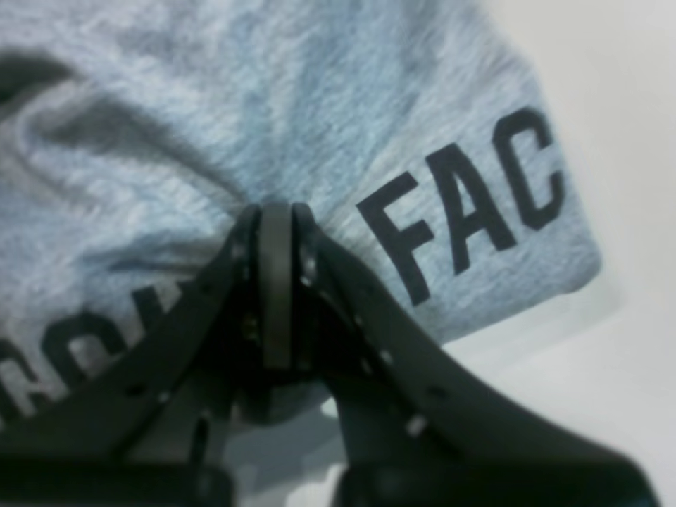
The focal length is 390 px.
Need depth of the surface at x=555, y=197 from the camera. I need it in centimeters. Approximately 12.3 cm.
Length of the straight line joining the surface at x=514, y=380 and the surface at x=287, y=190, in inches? That's roughly 3.8 in.
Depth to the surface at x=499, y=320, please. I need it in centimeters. Close to 12.6 cm.
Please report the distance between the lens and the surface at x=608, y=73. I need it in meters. It's about 0.137 m away.
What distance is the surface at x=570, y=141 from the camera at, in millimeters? 135 mm from the camera.
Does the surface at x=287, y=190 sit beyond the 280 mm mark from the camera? No.
